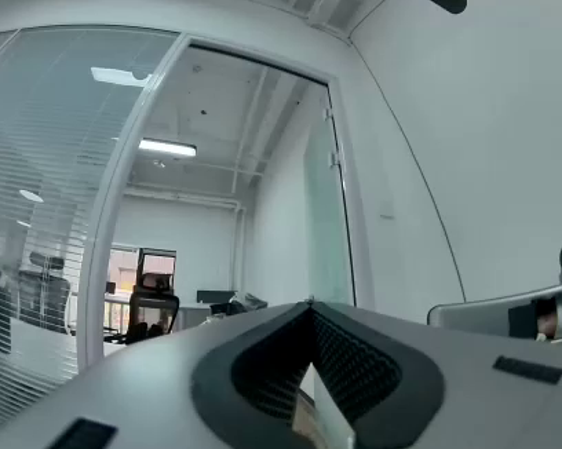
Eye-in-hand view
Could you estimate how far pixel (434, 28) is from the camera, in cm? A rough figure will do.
63 cm.
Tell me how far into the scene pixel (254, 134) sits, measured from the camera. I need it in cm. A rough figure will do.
344 cm.
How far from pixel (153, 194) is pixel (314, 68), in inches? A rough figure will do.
161 in.
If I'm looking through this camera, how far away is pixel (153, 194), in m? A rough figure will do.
4.03 m.
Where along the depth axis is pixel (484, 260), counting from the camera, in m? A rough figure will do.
0.54 m.
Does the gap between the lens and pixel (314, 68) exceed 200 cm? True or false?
False.
